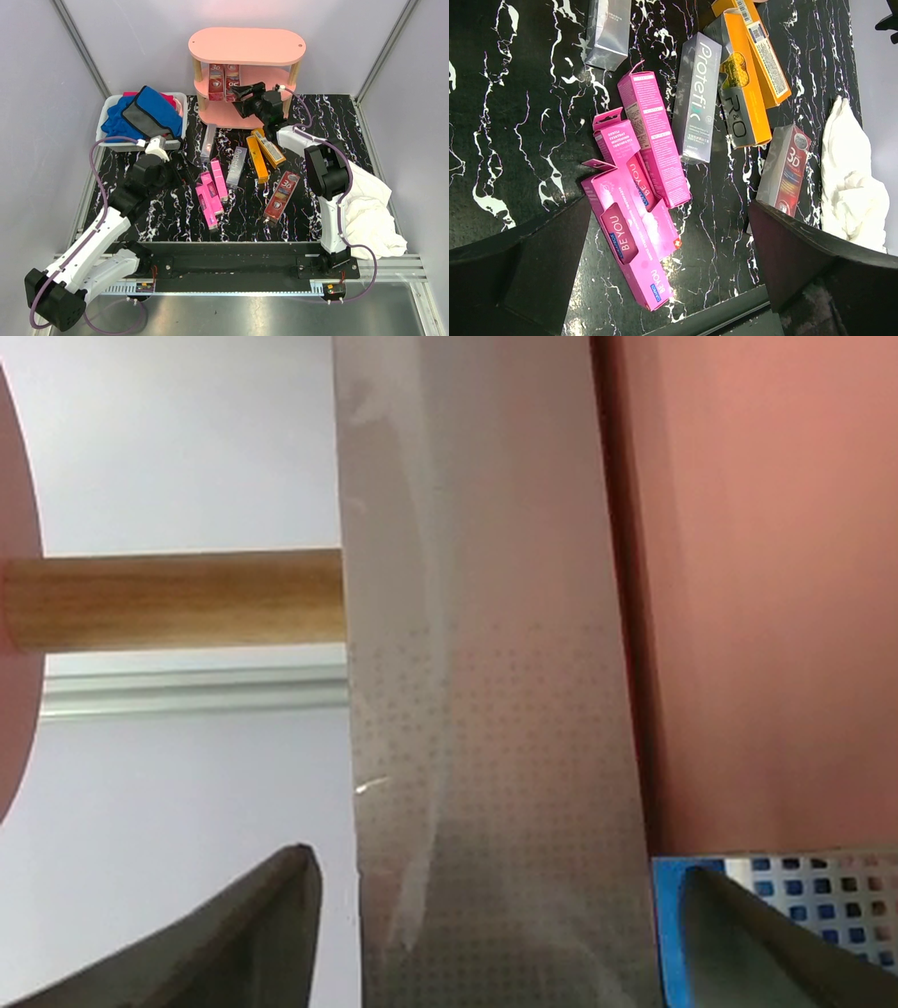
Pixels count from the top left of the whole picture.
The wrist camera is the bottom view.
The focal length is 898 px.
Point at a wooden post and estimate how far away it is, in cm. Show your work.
Pixel: (174, 598)
Edges: (173, 557), (176, 648)
Span in pixels = sqrt((176 - 173)^2 + (648 - 557)^2) = 91 px
Real span: about 2.8 cm
Depth = focal length * real span / span in pixels = 898 * 2.8 / 91 = 27.6 cm
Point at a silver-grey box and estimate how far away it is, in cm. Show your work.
Pixel: (483, 670)
Edges: (351, 634), (620, 622)
Span in pixels = sqrt((620 - 351)^2 + (634 - 622)^2) = 269 px
Real span: about 3.8 cm
Depth = focal length * real span / span in pixels = 898 * 3.8 / 269 = 12.7 cm
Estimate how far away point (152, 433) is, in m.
0.392
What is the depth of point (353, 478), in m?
0.132
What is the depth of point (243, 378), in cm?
35.8
